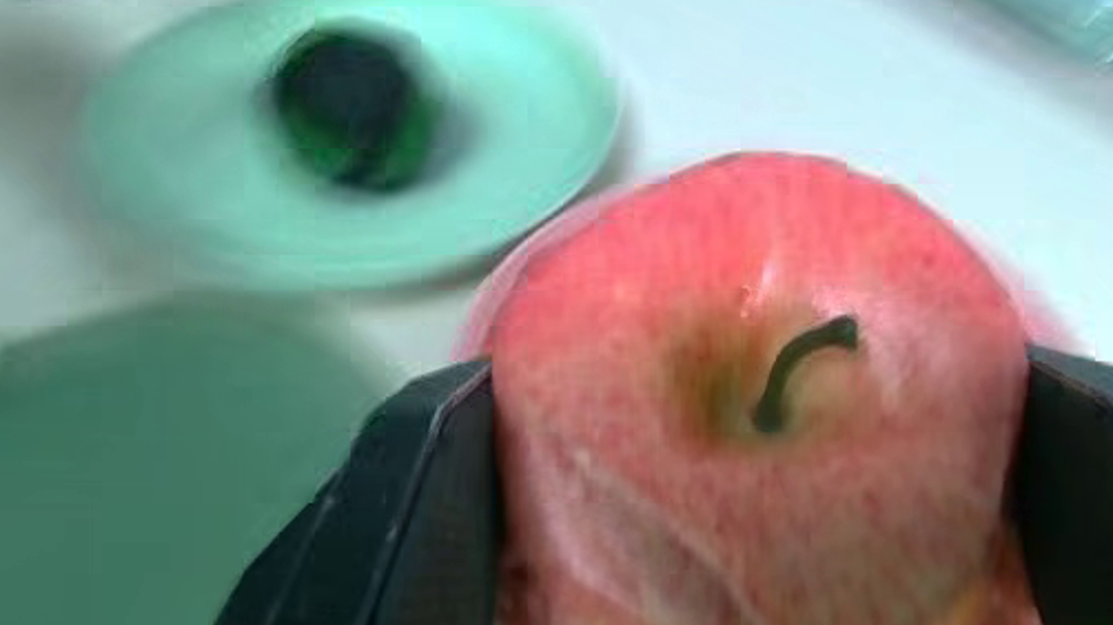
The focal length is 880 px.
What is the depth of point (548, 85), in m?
0.370
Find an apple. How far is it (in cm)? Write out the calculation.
Pixel: (761, 369)
Endpoints: (502, 466), (1003, 484)
Span in pixels = √((1003 − 502)² + (484 − 466)²) = 501 px
True span ≈ 5.0 cm
Depth = focal length × true span ÷ span in pixels = 880 × 5.0 ÷ 501 = 8.8 cm
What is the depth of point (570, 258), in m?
0.096
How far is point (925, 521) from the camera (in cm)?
8.2
